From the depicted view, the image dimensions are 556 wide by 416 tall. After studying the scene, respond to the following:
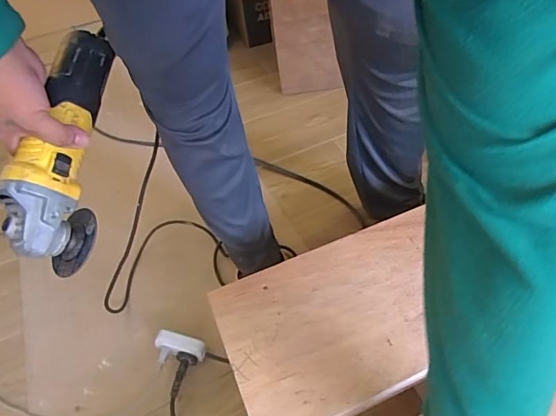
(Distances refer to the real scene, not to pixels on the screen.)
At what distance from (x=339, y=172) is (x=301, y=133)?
7.62 inches

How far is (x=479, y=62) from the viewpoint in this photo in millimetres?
177

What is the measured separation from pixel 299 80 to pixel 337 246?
30.45 inches

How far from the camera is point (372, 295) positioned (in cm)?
52.5

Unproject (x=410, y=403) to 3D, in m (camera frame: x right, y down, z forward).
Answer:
(0.207, 0.305, 0.669)

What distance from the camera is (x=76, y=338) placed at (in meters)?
0.803

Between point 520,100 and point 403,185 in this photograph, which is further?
point 403,185

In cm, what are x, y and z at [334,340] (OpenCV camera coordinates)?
(6.6, 15.4, 50.1)

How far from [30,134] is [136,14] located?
173 millimetres

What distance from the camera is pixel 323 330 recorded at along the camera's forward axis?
510 millimetres

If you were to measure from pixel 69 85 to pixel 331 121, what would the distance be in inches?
29.61

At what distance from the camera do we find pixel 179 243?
91.2 cm

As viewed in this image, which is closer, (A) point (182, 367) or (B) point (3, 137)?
(B) point (3, 137)

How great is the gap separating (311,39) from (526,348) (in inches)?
42.22

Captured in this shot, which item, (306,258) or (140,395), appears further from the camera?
(140,395)

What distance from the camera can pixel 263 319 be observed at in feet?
1.719

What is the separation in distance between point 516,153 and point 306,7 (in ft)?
3.198

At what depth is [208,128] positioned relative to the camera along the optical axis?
0.582 metres

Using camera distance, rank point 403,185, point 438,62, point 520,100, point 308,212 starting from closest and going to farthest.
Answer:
1. point 520,100
2. point 438,62
3. point 403,185
4. point 308,212

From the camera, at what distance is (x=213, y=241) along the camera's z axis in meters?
0.910

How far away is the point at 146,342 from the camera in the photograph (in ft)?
2.577

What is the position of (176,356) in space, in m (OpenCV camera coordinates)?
(-0.172, 0.252, 0.741)

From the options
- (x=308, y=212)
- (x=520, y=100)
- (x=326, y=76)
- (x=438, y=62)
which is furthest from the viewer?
(x=326, y=76)
